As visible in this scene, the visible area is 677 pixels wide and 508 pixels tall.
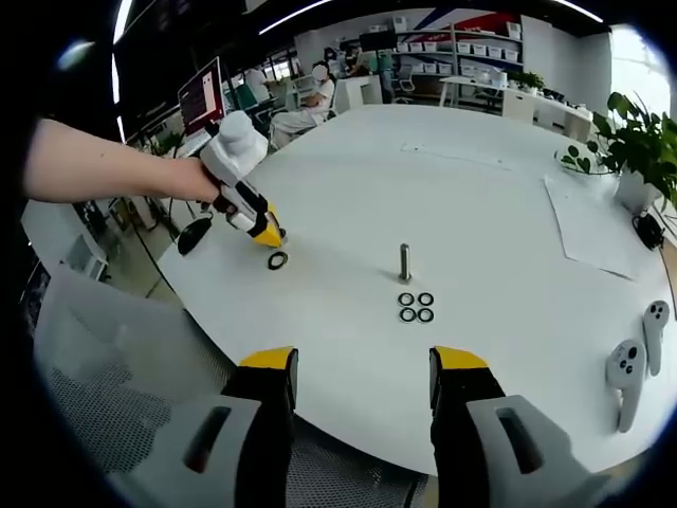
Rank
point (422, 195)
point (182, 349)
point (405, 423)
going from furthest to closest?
point (422, 195) > point (182, 349) > point (405, 423)

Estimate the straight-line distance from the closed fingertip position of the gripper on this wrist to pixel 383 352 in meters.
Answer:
0.108

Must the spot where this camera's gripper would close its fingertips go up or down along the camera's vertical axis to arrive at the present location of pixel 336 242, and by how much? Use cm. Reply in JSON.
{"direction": "up", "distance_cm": 6.9}

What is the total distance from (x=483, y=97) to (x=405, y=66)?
2.032 m

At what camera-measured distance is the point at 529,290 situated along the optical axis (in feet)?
0.732

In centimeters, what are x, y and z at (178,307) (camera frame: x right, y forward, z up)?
(-32.7, 31.1, -10.4)

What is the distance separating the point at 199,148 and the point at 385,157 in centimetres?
53.7

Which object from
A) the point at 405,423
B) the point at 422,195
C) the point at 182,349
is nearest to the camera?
the point at 405,423

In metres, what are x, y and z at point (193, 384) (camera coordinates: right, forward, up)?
(-0.223, 0.207, -0.185)

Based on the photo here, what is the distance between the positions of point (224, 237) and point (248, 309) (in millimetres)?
213

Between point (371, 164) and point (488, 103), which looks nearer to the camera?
point (371, 164)

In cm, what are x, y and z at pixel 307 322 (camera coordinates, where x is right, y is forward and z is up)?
(-5.7, 26.0, -8.6)

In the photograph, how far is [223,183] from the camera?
235mm

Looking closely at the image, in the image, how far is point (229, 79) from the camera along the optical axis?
1.286m

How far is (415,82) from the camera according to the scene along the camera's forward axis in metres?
3.930

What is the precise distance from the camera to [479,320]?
0.219m

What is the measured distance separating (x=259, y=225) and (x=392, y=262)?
0.191 m

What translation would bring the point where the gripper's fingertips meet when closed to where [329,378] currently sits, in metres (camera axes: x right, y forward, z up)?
(-0.037, 0.082, -0.079)

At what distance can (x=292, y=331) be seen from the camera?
0.833 feet

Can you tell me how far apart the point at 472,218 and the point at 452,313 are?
177 millimetres

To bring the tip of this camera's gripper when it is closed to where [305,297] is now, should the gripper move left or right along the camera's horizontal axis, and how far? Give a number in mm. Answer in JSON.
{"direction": "left", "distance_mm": 75}

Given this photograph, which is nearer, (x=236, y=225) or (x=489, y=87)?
(x=236, y=225)

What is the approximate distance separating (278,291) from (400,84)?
526.2 cm

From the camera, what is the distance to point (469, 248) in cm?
29.0

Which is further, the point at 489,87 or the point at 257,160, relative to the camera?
the point at 489,87

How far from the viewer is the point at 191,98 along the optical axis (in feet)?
1.755

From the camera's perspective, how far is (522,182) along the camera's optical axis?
0.373 metres
